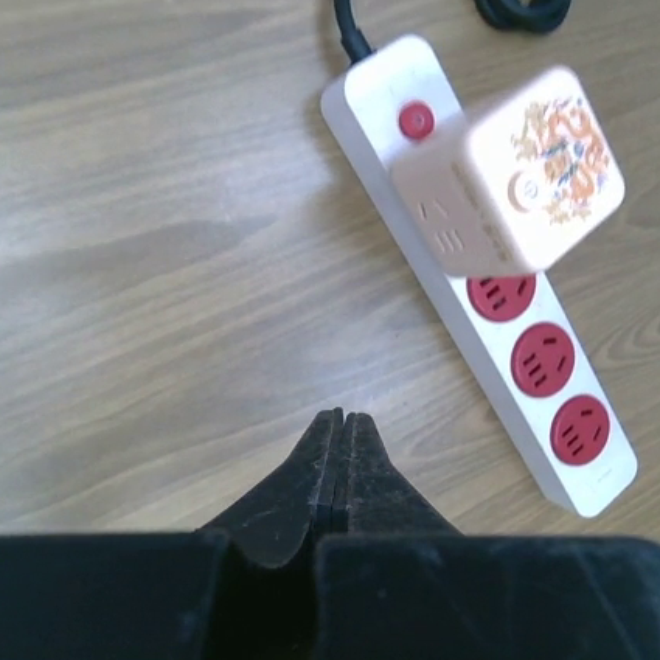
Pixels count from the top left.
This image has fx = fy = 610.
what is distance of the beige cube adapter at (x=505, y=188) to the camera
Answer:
200 millimetres
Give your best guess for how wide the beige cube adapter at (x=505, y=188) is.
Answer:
75 millimetres
